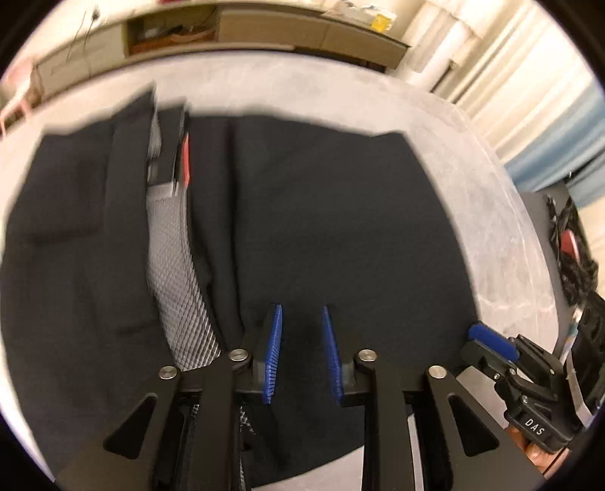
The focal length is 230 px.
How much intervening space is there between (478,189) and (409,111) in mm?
178

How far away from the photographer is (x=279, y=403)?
12.6 cm

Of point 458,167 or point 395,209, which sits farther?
point 458,167

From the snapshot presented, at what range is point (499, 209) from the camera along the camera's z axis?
1.002 ft

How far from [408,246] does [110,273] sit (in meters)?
0.238

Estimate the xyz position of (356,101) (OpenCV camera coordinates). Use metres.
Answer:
(0.083, -0.219, 0.282)

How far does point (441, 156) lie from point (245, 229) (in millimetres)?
318

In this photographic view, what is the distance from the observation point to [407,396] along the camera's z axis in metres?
0.064

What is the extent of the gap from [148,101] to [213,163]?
0.106 metres

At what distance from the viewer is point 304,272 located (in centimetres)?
16.3

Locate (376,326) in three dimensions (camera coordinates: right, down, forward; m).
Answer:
(0.058, 0.056, 0.164)

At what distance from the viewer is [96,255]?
4.75 inches

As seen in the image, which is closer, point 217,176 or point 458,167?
point 217,176

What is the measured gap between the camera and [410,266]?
190mm

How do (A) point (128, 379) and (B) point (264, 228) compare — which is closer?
(A) point (128, 379)

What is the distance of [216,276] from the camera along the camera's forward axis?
0.474 ft

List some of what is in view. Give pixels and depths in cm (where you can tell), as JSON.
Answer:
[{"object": "red label", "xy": [185, 158], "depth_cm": 16.6}, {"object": "long low cabinet", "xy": [227, 34]}, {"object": "grey checked lining strip", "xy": [173, 241], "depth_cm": 14.2}, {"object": "dark navy garment", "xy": [322, 226], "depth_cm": 17.7}, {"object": "grey table", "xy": [340, 94], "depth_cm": 27.9}]

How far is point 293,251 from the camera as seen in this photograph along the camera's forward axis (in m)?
0.165
